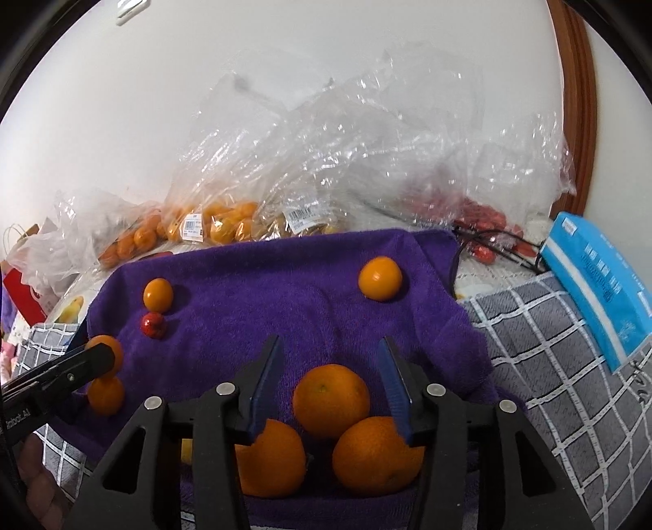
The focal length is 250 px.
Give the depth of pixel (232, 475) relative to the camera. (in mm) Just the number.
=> 42
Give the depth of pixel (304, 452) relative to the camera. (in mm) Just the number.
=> 92
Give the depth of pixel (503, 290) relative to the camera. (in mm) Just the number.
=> 184
